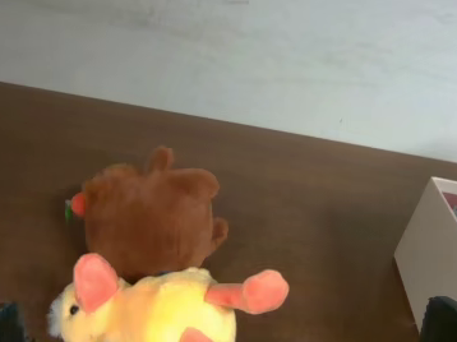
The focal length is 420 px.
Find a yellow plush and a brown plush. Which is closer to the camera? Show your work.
Yellow plush: at (156, 326), depth ≈ 21.9 cm
Brown plush: at (153, 230), depth ≈ 28.9 cm
Compare the depths: 21.9 < 28.9
Closer: yellow plush
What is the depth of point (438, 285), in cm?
31.0
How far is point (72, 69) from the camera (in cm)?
60.5
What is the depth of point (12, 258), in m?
0.325
